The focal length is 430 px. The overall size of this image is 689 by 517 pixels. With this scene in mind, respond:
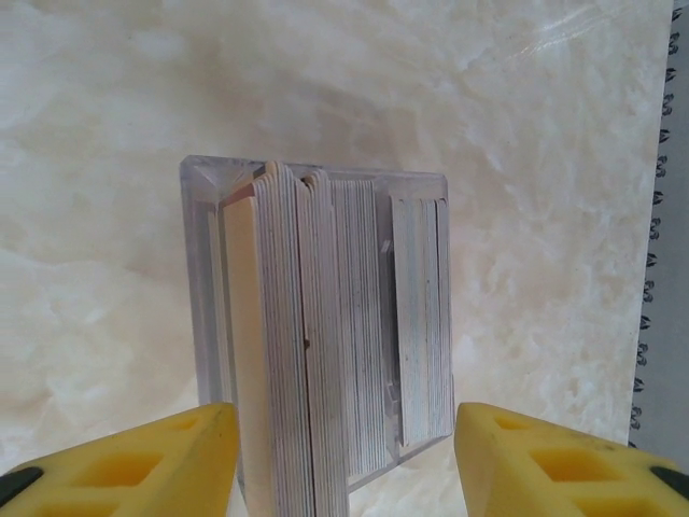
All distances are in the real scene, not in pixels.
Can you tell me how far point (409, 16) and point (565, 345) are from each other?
0.736 ft

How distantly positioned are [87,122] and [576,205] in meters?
0.280

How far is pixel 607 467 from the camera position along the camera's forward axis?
6.4 cm

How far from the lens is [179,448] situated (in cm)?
7.0

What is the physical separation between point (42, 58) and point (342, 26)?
118 millimetres

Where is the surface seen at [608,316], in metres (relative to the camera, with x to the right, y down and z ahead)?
(0.193, 0.039, 0.307)

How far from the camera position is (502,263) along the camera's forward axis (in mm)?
247

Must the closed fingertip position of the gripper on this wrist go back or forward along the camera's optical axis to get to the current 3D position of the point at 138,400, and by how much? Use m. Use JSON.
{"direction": "forward", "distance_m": 0.060}

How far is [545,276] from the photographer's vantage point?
10.56 inches

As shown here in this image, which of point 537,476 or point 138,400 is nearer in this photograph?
point 537,476

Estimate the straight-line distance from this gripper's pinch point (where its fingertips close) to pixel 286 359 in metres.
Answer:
0.021

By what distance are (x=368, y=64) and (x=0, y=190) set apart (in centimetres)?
15.3

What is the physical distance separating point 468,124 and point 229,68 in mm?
130

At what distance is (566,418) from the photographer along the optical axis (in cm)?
28.6

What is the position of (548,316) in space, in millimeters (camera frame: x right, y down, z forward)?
(131, 34, 271)

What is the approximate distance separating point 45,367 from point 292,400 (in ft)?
0.309

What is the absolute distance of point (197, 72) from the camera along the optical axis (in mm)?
159

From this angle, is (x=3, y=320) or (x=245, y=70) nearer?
(x=3, y=320)

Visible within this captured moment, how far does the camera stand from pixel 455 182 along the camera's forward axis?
0.744 feet

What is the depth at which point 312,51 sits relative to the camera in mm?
182

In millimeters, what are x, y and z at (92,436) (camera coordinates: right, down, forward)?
(-88, 61, 146)

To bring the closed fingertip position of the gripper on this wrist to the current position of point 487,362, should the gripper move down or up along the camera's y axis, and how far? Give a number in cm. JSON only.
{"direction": "down", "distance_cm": 2.2}

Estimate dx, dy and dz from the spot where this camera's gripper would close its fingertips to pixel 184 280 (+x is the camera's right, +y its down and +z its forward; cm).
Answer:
(-6.1, -2.9, 6.7)

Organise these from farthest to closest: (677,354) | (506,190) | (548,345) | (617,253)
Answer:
(677,354) > (617,253) > (548,345) > (506,190)

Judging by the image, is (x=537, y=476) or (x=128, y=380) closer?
(x=537, y=476)

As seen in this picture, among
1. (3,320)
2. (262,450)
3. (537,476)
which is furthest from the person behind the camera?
(3,320)

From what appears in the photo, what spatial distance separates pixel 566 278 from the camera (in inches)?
11.00
